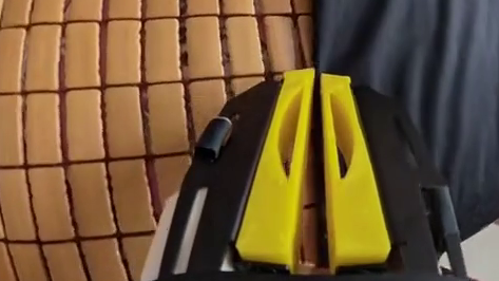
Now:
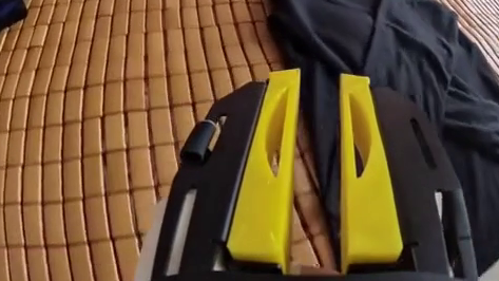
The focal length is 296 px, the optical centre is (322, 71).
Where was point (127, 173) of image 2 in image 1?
[30, 5]
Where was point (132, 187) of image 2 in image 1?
[31, 26]
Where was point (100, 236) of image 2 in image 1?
out of view
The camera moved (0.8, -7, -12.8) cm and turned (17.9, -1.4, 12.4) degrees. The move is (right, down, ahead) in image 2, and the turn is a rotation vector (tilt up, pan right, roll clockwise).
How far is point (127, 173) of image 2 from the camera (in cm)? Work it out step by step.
In image 1: (30, 5)
Lens distortion: too large to triangulate
Estimated depth: about 29.0 cm
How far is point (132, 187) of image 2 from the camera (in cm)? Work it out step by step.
In image 1: (31, 26)
Lens distortion: too large to triangulate
Estimated depth: about 28.3 cm
